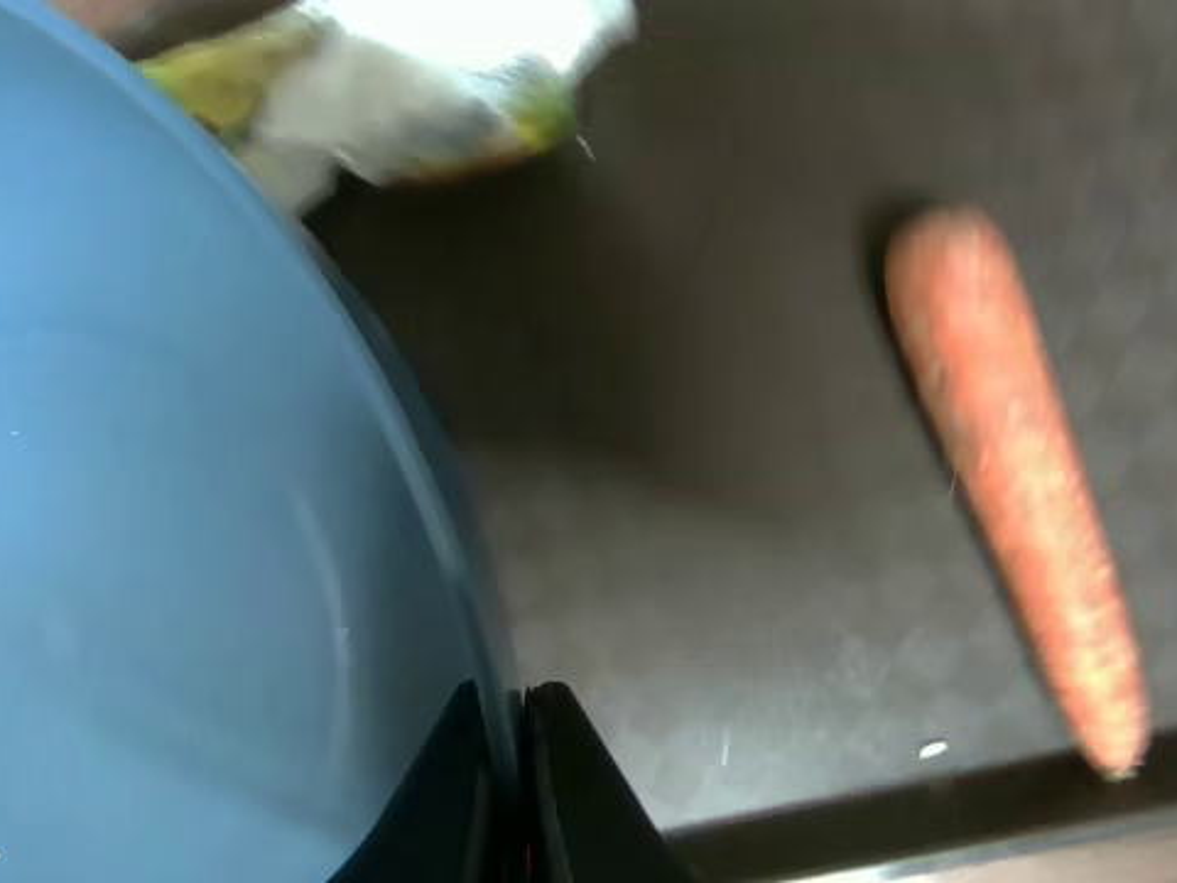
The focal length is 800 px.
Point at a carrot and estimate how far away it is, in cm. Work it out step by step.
Pixel: (964, 322)
Endpoints: (927, 213), (1116, 779)
Size in pixels = sqrt((1116 - 927)^2 + (779 - 213)^2) = 597 px
Actual size ≈ 13.8 cm
Distance = focal length * actual size / size in pixels = 800 * 13.8 / 597 = 18.5 cm
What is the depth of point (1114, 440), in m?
0.195
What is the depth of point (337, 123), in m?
0.227
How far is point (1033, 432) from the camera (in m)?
0.177
